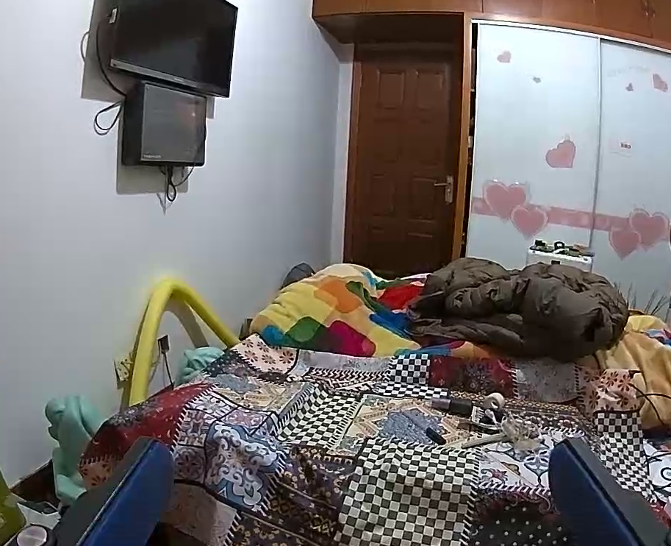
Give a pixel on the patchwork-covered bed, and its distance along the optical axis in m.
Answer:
(389, 472), 0.635 m

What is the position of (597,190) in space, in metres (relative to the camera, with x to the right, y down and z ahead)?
(1.530, -0.517, 2.320)

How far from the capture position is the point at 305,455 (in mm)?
680

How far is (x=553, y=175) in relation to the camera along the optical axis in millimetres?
2390

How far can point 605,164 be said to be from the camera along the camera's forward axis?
7.472 feet

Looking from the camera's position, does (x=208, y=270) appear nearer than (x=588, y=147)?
Yes

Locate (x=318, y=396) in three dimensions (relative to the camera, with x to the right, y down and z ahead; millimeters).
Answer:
(-35, 248, 884)

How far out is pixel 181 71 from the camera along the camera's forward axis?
145.8 centimetres

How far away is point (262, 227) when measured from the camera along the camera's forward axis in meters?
2.419

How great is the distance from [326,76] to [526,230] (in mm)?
1733

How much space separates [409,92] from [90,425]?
9.853ft

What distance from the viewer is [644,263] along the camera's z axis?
228.0 centimetres

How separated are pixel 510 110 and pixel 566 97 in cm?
36.1

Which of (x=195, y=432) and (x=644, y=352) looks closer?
(x=195, y=432)

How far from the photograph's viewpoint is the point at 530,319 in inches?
37.27

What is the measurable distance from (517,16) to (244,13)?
1.574 m

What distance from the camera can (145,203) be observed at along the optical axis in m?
1.519

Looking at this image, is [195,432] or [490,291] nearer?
[195,432]
